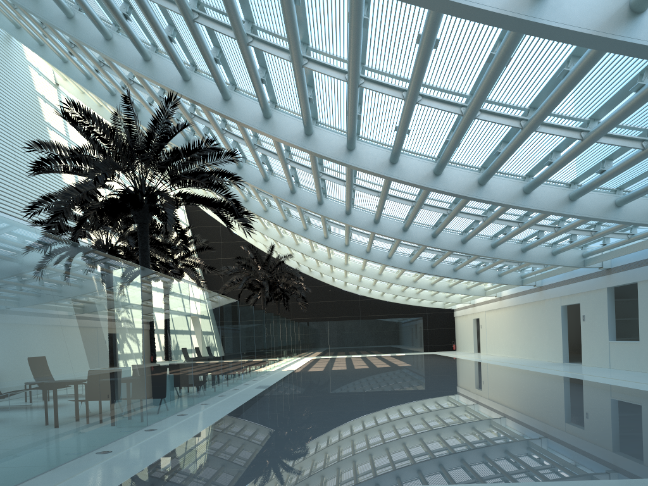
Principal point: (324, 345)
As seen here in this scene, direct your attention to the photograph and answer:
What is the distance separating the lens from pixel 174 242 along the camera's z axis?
77.4ft

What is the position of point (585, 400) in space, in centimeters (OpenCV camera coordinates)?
(495, 105, 1046)

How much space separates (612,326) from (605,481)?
581 inches

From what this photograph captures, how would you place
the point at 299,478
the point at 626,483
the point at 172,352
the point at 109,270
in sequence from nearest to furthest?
1. the point at 626,483
2. the point at 299,478
3. the point at 109,270
4. the point at 172,352

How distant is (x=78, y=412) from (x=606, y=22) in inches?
283

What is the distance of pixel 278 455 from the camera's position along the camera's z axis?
6.57 metres

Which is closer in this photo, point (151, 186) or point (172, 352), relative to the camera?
point (172, 352)

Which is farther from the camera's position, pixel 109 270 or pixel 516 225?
pixel 516 225

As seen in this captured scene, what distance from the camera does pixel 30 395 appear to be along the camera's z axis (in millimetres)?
5745

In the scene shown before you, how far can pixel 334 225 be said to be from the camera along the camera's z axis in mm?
20959

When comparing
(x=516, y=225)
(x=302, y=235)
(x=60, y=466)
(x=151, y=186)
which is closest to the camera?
(x=60, y=466)

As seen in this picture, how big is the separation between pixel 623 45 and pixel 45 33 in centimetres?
1556

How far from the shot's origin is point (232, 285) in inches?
1155

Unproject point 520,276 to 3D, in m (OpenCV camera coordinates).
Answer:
(8.41, -2.94, 23.61)

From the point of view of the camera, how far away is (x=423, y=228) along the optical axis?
1770cm

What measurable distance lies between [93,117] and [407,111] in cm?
672

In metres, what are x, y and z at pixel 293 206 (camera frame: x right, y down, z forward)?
(-1.17, -5.29, 21.00)

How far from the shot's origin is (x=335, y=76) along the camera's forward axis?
8.80 metres

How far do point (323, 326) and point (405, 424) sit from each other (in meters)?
33.1

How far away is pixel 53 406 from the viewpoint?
6.18 m

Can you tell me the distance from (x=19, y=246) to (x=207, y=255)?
3823 centimetres

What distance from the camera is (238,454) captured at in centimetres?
678

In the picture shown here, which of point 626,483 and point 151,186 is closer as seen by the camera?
point 626,483
